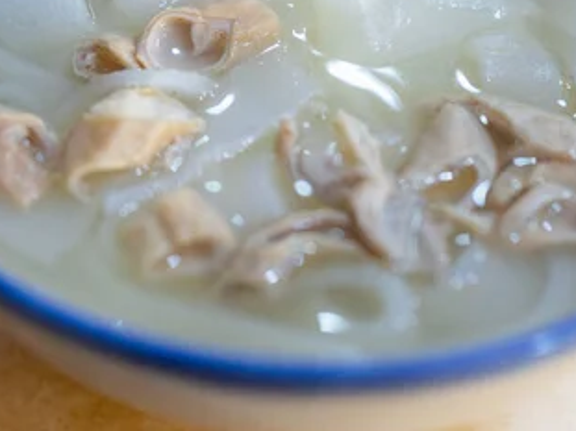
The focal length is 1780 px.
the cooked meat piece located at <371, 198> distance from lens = 0.234m
